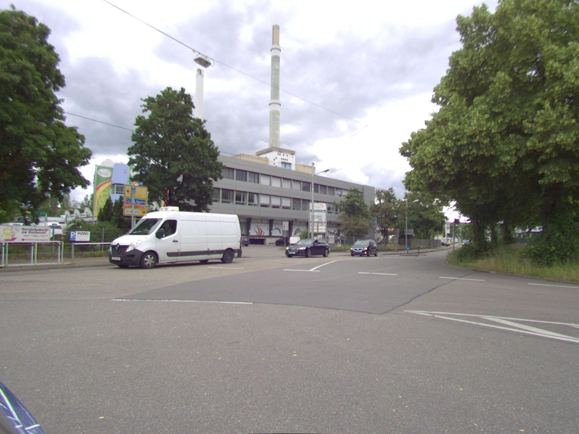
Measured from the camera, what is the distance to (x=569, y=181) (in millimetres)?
14118

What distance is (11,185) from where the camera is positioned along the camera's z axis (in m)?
18.3

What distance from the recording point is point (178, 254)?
50.1ft

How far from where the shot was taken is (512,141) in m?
15.3

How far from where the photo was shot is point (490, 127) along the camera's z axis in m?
14.9

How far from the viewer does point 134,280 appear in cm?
1059

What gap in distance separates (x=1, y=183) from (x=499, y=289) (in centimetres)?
2250

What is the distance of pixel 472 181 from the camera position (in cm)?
1950

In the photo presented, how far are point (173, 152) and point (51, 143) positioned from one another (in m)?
7.82

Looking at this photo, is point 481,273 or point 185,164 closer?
point 481,273

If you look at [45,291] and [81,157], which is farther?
[81,157]

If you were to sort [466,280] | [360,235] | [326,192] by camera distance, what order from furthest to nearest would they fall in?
[326,192]
[360,235]
[466,280]

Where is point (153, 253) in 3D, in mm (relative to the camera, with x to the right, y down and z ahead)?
(-5404, 1428, 14363)

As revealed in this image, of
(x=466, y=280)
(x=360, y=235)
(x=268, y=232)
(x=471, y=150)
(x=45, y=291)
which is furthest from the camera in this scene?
(x=268, y=232)

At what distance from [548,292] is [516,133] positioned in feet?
26.3

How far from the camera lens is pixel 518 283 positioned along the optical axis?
40.0 ft

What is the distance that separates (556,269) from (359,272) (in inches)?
308

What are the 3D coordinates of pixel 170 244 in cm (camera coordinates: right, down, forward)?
(-491, 111, 1494)

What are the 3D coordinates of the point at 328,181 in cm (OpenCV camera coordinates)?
(737, -674, 6928)

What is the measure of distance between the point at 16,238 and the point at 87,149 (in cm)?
537

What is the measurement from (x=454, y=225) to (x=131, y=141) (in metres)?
23.0

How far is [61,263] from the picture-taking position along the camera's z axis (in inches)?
594

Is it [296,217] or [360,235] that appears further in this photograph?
[296,217]
